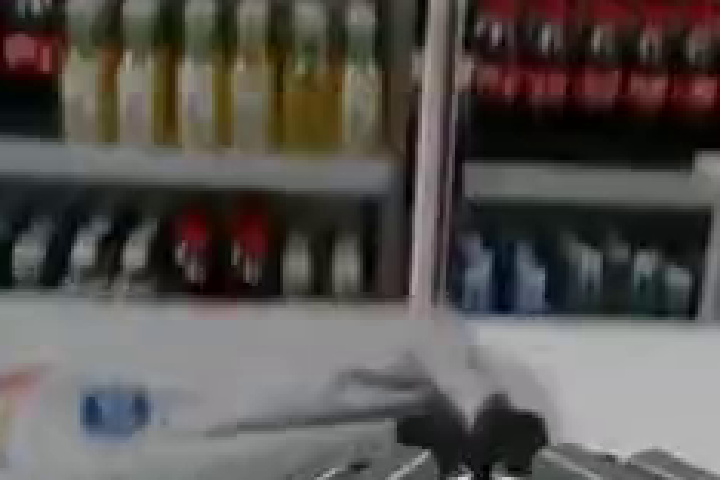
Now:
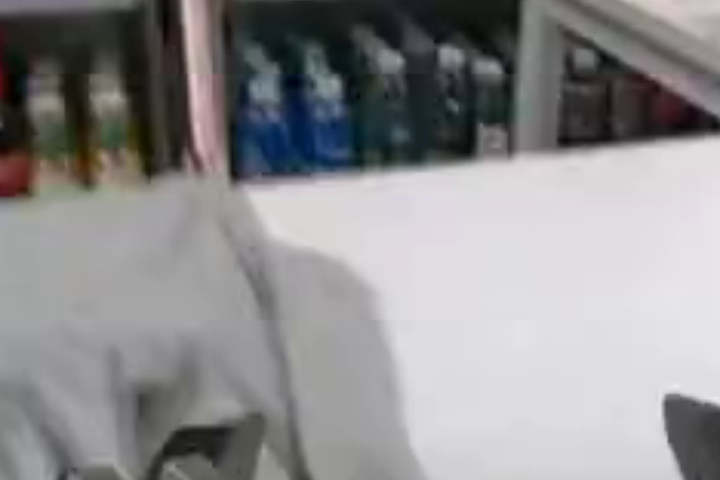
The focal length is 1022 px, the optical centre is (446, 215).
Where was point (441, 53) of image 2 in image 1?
[636, 259]
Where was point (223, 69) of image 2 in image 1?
[443, 243]
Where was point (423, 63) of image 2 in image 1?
[619, 265]
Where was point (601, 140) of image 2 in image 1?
out of view
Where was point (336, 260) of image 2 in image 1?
[529, 372]
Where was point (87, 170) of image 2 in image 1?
hidden
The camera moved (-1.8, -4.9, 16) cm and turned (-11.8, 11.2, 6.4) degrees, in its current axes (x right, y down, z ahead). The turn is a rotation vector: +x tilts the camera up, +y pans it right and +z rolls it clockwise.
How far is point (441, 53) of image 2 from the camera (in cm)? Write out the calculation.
Same point in image 1: (636, 259)
Lens distortion: small
Corrected for the turn = (636, 259) rotated by (11.8, -11.2, -6.4) degrees = (427, 37)
Parallax in y = 37 - 53 = -16 px
Pixels from centre = 37 - 215 = -178 px
Depth = (focal length · move down - pixels from centre · move ahead) / parallax = (1022 · (-4.9) - (-178) · 16) / (-16) = (-5007.8 - (-2848)) / (-16) = -2159.8 / (-16) = 135.0 cm
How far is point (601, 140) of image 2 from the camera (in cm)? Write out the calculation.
Same point in image 1: out of view, so can't triangulate
Depth ≈ 143.1 cm
